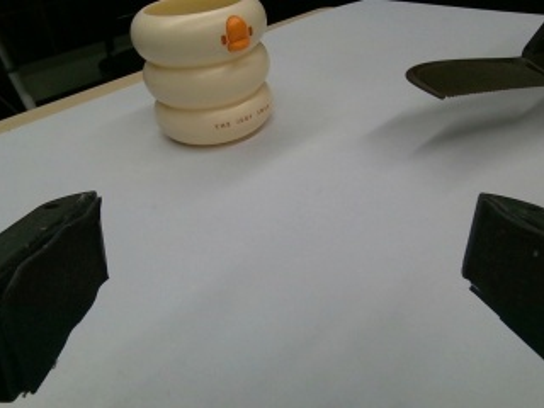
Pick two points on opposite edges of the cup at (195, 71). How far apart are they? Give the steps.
Actual span ≈ 9.5 cm
Endpoints: (143, 74), (267, 67)
Span in pixels = √((267 - 143)² + (74 - 67)²) = 124 px
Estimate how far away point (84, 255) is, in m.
0.081
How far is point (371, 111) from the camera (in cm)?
33.0
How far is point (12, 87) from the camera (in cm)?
147.6
